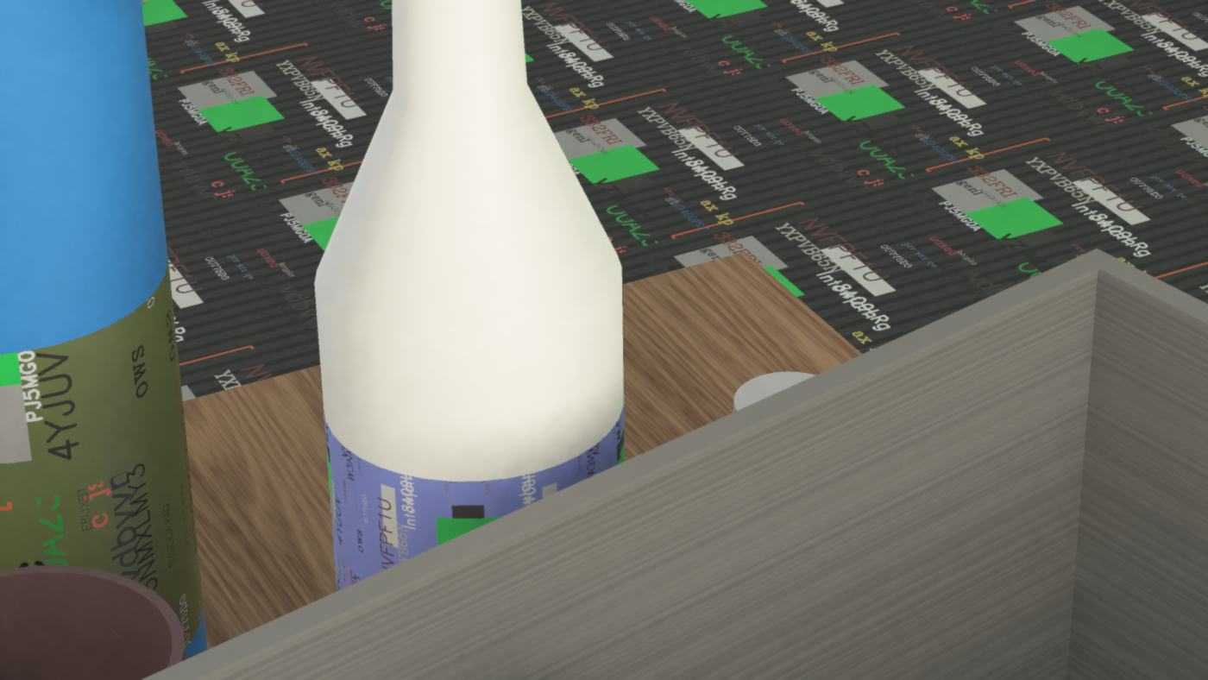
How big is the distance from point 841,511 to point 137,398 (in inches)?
7.66

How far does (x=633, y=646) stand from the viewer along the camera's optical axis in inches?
28.64

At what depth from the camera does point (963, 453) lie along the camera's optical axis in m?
0.780

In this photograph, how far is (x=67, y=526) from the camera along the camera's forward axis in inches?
32.19

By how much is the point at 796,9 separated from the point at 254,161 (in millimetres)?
558

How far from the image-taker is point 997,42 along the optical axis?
2.764m

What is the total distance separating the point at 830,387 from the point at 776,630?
0.066 m

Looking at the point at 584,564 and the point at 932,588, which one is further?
the point at 932,588

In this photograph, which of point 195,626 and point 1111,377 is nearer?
point 1111,377

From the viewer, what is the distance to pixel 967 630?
813mm

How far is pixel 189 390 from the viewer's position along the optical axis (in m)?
2.268

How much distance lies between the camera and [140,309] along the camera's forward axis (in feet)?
2.648

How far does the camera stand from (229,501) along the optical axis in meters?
1.006

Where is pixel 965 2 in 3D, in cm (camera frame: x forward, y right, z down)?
(284.1, 33.6, -31.4)

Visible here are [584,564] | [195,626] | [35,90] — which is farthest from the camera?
[195,626]

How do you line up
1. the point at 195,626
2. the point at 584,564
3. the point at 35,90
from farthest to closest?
the point at 195,626
the point at 35,90
the point at 584,564

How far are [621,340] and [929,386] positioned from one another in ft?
0.254

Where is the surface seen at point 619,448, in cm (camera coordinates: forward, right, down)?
(76.8, 0.4, 2.7)

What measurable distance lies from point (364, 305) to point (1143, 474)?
21.4 cm

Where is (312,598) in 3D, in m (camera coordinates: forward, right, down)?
(0.958, -0.091, 0.081)

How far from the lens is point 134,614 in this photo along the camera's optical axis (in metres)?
0.779

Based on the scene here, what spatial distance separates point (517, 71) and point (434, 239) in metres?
0.044

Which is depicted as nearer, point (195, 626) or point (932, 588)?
point (932, 588)
